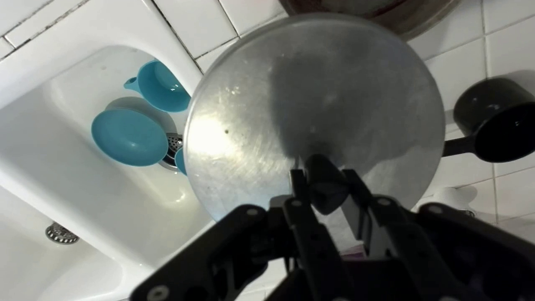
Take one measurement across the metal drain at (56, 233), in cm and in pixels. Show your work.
Physical span ≈ 7.7 cm
Opposite edges: (47, 227), (72, 243)
Span in the image = sqrt((72 - 47)^2 + (243 - 227)^2) = 30 px
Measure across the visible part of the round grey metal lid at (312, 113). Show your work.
Physical span ≈ 13.6 cm
Opposite edges: (188, 121), (442, 106)
Span in the image = sqrt((442 - 188)^2 + (121 - 106)^2) = 254 px
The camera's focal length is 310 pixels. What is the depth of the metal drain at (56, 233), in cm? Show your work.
Distance = focal length * physical span / span in the image = 310 * 7.7 / 30 = 79.6 cm
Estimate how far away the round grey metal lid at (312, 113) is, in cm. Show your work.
Distance = focal length * physical span / span in the image = 310 * 13.6 / 254 = 16.6 cm
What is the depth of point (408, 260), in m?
0.086
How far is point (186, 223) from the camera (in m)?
0.732
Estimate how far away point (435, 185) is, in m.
0.443
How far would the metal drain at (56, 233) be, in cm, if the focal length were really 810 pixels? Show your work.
Distance = focal length * physical span / span in the image = 810 * 7.7 / 30 = 207.9 cm
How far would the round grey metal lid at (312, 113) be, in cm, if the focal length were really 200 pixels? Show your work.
Distance = focal length * physical span / span in the image = 200 * 13.6 / 254 = 10.7 cm
